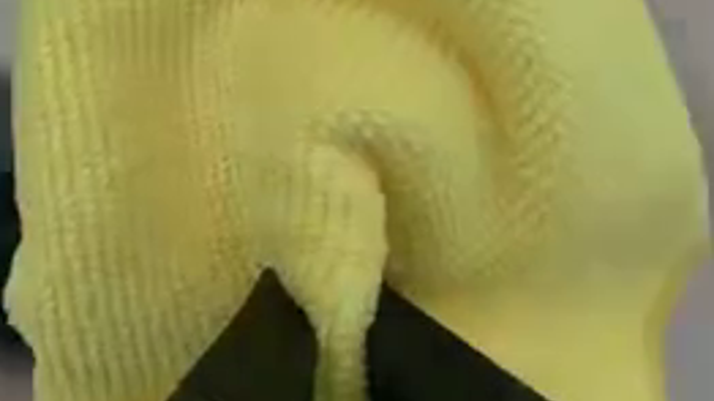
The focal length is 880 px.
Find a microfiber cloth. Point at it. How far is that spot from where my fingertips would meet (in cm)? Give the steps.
Where the fingertips would meet: pixel (334, 313), depth ≈ 10.9 cm
Microfiber cloth: pixel (350, 96), depth ≈ 9.2 cm
Forward = object depth - fingertip depth = 9.2 - 10.9 = -1.7 cm
Right of the fingertips ≈ 0.0 cm
Down from the fingertips ≈ -2.6 cm
Total distance = √(forward² + right² + down²) = √((-1.7)² + 0.0² + (-2.6)²) = 3.1 cm
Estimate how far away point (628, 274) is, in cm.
10.5
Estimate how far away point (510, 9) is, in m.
0.095
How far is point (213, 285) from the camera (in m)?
0.093
